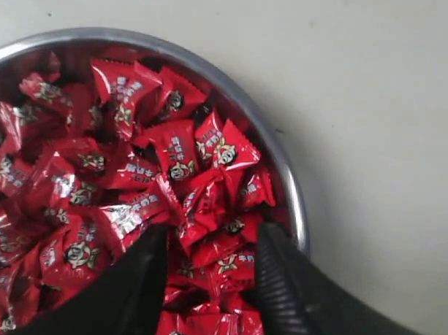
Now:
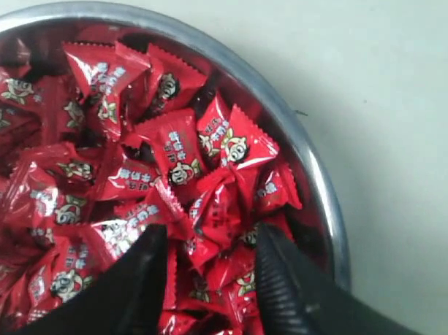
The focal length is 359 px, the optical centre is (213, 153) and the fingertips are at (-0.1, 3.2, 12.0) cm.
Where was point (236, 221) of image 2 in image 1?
[222, 211]
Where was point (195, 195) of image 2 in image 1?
[189, 190]
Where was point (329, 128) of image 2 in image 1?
[301, 144]
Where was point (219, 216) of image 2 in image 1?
[208, 206]
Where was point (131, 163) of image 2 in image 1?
[137, 160]
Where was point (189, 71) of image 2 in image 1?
[193, 90]
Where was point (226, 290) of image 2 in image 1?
[208, 270]
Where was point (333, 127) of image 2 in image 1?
[305, 144]
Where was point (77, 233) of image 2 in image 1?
[87, 213]
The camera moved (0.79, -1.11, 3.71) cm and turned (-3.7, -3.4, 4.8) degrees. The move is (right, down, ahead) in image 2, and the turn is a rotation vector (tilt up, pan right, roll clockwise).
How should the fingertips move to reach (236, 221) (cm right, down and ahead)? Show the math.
In image 1: (222, 211)
Lens distortion: small
Corrected for the turn = (222, 211) rotated by (3.7, 3.4, -4.8) degrees = (247, 186)
Shift in y = 186 - 221 = -35 px
Pixels from centre = 186 - 153 = 33 px
Depth = (focal length * move down - pixels from centre * move ahead) / shift = (359 * (-1.11) - 33 * 3.71) / (-35) = (-398.49 - 122.43) / (-35) = -520.92 / (-35) = 14.9 cm
Right of the camera = (x - centre x) * depth / focal length = (236 - 213) * 14.9 / 359 = 1.0 cm
Down from the camera = (y - centre y) * depth / focal length = (221 - 153) * 14.9 / 359 = 2.8 cm
Offset = (right, down, depth) - fingertips = (1.0, 2.8, 14.9) - (-0.1, 3.2, 12.0) = (1.1, -0.4, 2.9) cm
Would closing now pinch that exact spot? no
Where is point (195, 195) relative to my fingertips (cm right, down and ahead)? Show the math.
In image 1: (189, 190)
Lens distortion: small
Corrected for the turn = (189, 190) rotated by (3.7, 3.4, -4.8) degrees = (213, 168)
Shift in y = 168 - 195 = -27 px
Pixels from centre = 168 - 153 = 15 px
Depth = (focal length * move down - pixels from centre * move ahead) / shift = (359 * (-1.11) - 15 * 3.71) / (-27) = (-398.49 - 55.65) / (-27) = -454.14 / (-27) = 16.8 cm
Right of the camera = (x - centre x) * depth / focal length = (195 - 213) * 16.8 / 359 = -0.8 cm
Down from the camera = (y - centre y) * depth / focal length = (195 - 153) * 16.8 / 359 = 2.0 cm
Offset = (right, down, depth) - fingertips = (-0.8, 2.0, 16.8) - (-0.1, 3.2, 12.0) = (-0.7, -1.2, 4.8) cm
Would closing now pinch that exact spot? no
